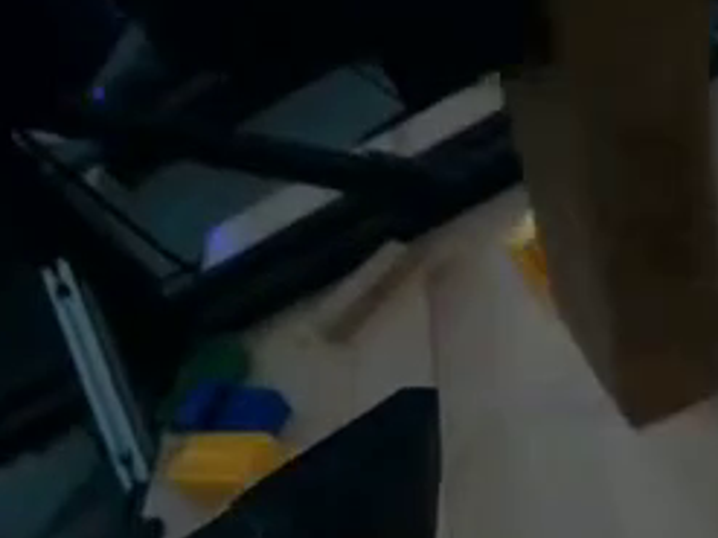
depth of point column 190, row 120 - 0.621 m
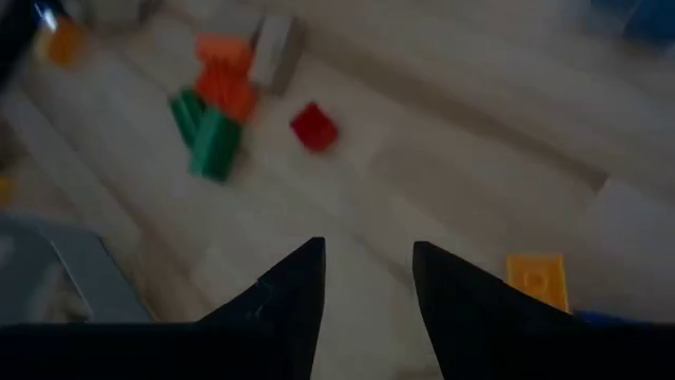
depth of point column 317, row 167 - 0.311 m
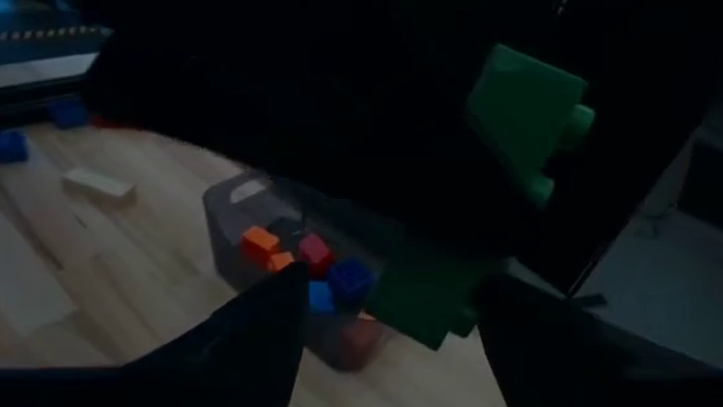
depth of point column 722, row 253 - 2.261 m
